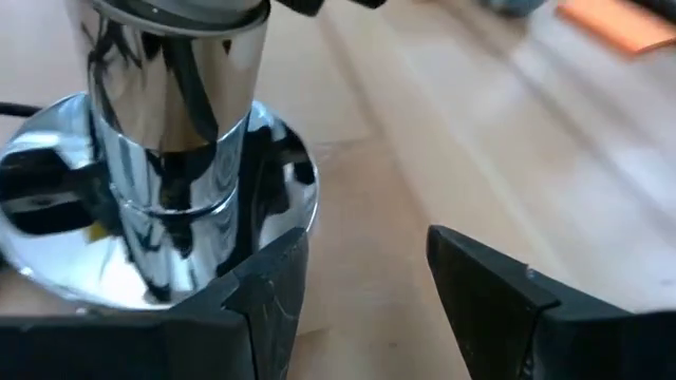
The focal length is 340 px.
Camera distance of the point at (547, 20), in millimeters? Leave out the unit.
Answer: 294
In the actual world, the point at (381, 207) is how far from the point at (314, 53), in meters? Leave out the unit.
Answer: 0.122
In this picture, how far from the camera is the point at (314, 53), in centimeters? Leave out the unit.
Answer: 22.0
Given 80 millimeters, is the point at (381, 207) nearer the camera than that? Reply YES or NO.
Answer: NO
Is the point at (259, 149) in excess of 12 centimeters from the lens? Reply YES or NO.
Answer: YES
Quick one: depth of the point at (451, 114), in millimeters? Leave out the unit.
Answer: 199
